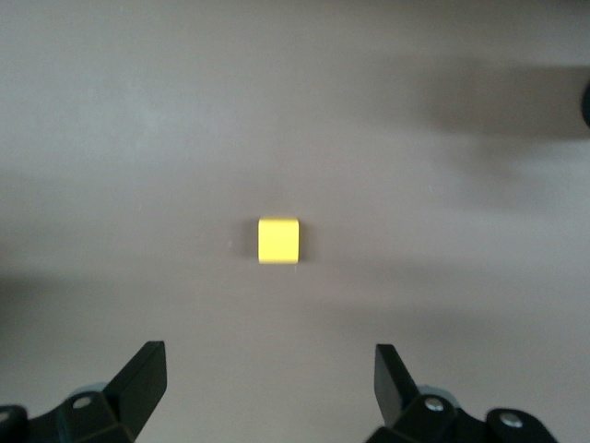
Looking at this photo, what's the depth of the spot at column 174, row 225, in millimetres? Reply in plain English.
Measured from the camera, the spot at column 174, row 225 is 487 mm away.

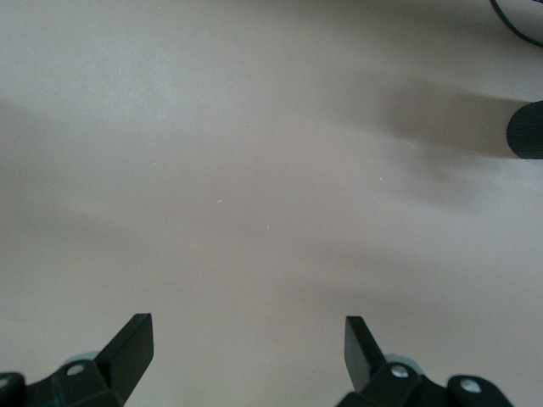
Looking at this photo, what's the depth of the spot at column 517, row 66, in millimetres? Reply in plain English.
Measured from the camera, the spot at column 517, row 66 is 543 mm away.

